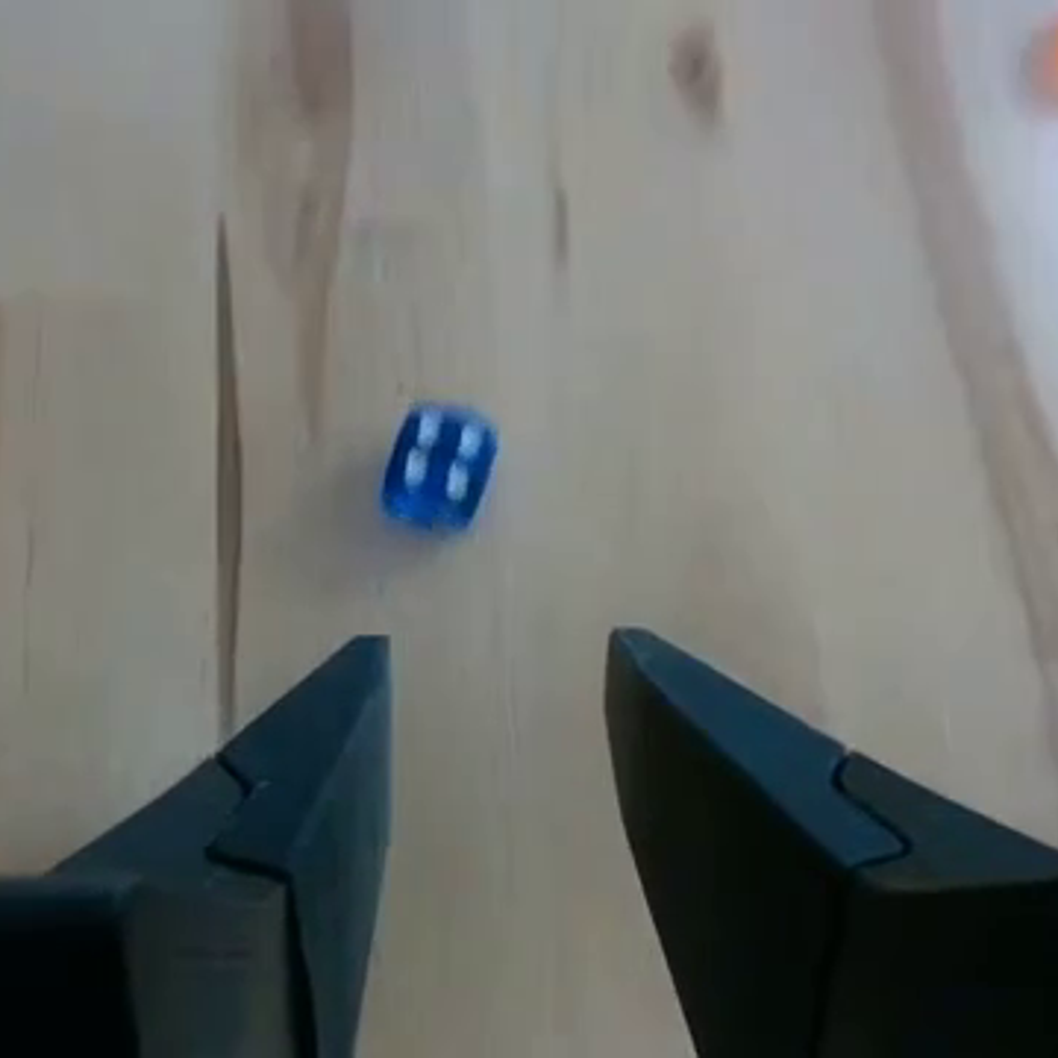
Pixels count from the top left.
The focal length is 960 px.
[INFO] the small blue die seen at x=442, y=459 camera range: 13 cm
